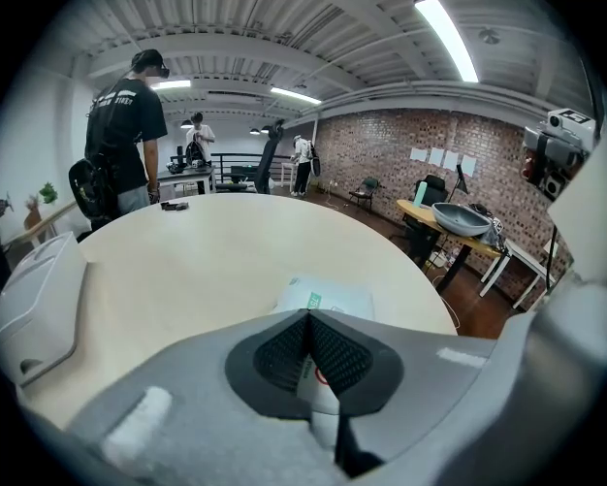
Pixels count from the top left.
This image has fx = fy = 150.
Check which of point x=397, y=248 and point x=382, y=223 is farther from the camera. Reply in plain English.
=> I think point x=382, y=223.
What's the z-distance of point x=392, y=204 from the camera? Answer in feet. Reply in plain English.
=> I'd estimate 8.3 feet.
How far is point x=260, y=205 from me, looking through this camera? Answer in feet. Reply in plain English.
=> Its depth is about 1.7 feet.
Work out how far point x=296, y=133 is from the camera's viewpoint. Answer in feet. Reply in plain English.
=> Around 14.7 feet.
